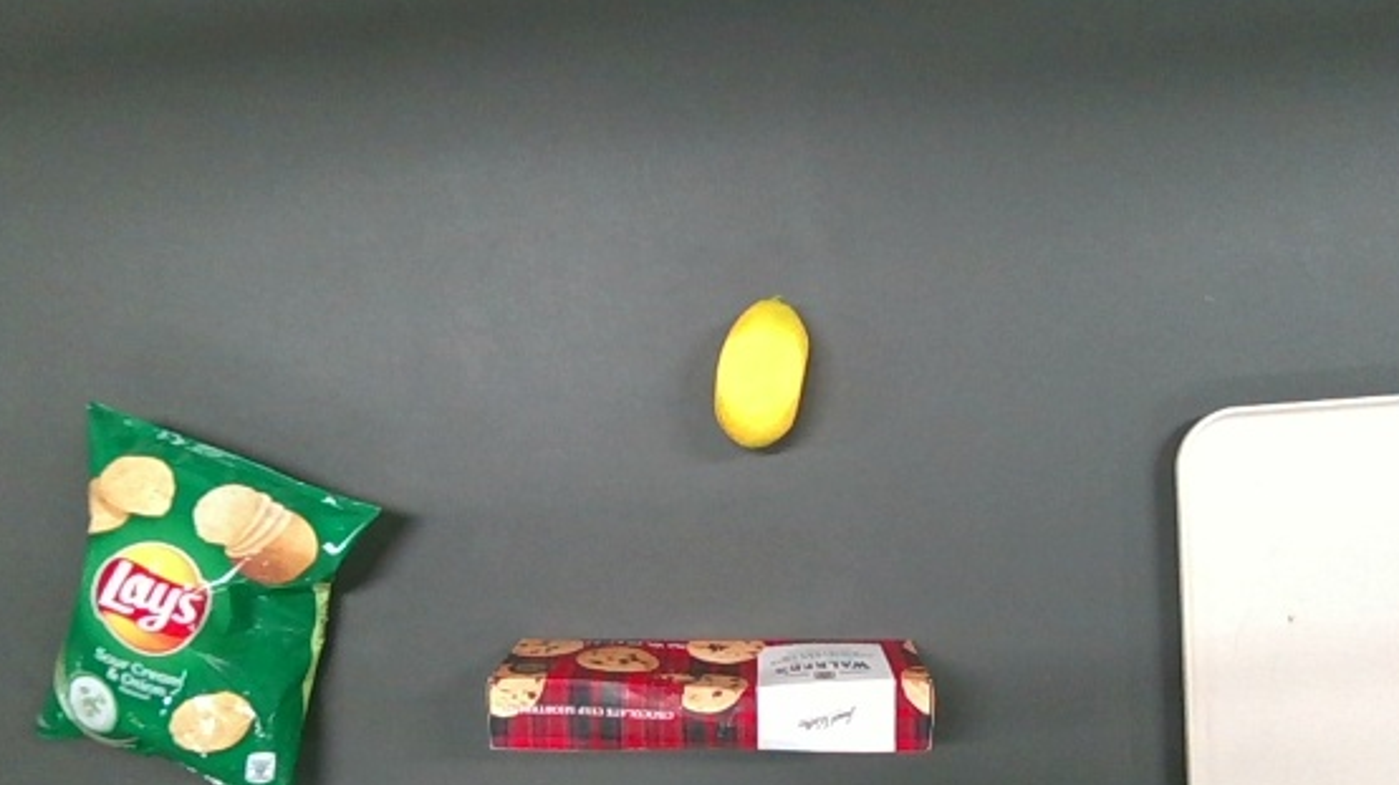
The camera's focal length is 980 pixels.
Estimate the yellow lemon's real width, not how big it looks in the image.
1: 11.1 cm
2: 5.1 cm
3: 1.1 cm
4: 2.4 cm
2
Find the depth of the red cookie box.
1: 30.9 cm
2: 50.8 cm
2
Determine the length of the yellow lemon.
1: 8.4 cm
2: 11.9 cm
1
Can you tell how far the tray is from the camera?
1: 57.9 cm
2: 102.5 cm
1
